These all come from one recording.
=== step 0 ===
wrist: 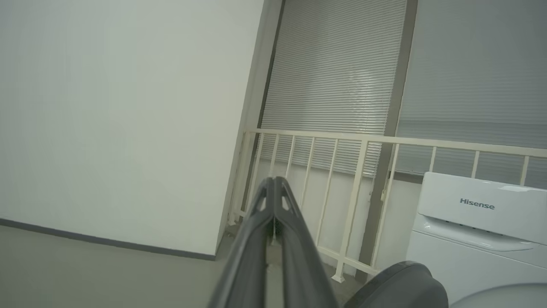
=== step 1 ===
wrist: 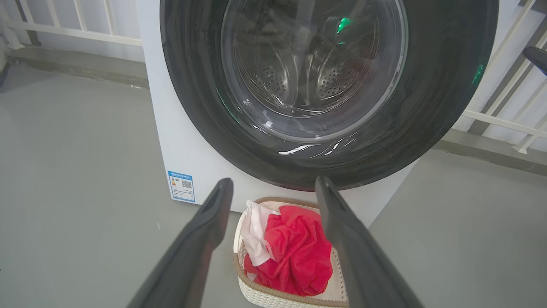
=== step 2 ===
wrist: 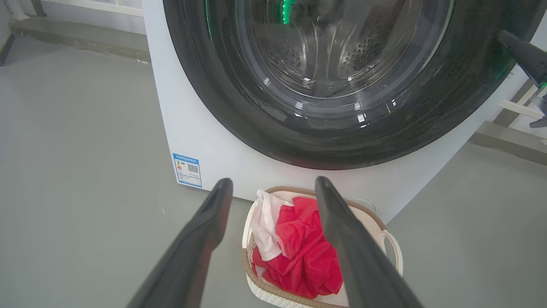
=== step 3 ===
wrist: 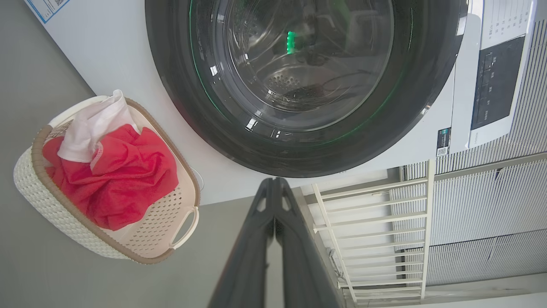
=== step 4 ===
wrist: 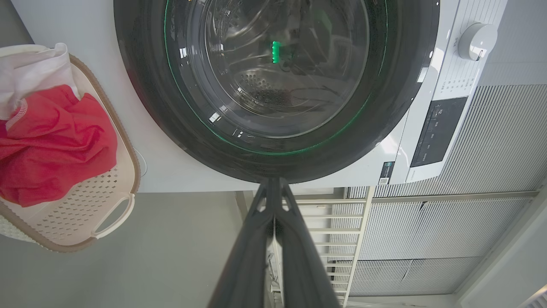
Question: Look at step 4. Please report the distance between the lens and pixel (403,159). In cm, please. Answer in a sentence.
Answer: The distance from the camera to pixel (403,159) is 47.0 centimetres.

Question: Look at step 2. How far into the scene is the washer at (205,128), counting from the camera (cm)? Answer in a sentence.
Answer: The washer at (205,128) appears at a camera distance of 46.0 centimetres.

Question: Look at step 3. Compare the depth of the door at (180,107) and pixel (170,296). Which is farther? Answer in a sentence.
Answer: Checking the door at (180,107) against pixel (170,296), the farther from the camera turns out to be pixel (170,296).

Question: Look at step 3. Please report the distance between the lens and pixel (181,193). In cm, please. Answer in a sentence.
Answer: The camera is separated from pixel (181,193) by 52.3 centimetres.

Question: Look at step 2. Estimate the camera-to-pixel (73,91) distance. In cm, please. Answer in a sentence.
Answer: Pixel (73,91) has a depth from the camera of 90.2 centimetres.

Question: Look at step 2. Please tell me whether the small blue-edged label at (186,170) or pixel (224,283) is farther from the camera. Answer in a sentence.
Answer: Of the small blue-edged label at (186,170) and pixel (224,283), the camera is farther from the small blue-edged label at (186,170).

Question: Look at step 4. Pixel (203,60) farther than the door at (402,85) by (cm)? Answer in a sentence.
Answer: With the door at (402,85) set to zero depth, pixel (203,60) sits at 5.2 centimetres.

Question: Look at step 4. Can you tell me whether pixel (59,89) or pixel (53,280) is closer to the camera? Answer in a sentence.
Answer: Of pixel (59,89) and pixel (53,280), nearest the camera position is pixel (59,89).

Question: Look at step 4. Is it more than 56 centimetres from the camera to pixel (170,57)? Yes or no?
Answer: No

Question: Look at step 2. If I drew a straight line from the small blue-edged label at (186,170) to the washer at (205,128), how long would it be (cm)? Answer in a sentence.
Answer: Measured in 3D, the distance from the small blue-edged label at (186,170) to the washer at (205,128) is 16.6 centimetres.

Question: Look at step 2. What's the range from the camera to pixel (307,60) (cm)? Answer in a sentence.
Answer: Measured from the camera, pixel (307,60) is 36.7 centimetres away.

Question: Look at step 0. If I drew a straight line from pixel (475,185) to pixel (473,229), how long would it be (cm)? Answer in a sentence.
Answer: The real-world distance between pixel (475,185) and pixel (473,229) is approximately 9.0 centimetres.

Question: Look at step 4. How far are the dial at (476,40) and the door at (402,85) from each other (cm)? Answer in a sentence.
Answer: A straight line from the dial at (476,40) to the door at (402,85) would be 14.7 centimetres long.

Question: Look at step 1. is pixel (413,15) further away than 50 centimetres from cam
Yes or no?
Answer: No

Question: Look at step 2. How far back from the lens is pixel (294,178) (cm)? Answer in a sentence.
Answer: Looking through the camera, pixel (294,178) is about 51.2 centimetres away.

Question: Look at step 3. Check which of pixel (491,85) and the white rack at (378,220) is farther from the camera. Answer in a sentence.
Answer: Comparing pixel (491,85) with the white rack at (378,220), the object at greater depth is the white rack at (378,220).

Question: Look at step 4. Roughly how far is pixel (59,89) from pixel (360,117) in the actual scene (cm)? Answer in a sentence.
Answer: From pixel (59,89) to pixel (360,117) it is 51.7 centimetres.

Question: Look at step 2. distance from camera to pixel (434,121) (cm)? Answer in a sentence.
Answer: Relative to the camera, pixel (434,121) sits at a depth of 32.3 centimetres.

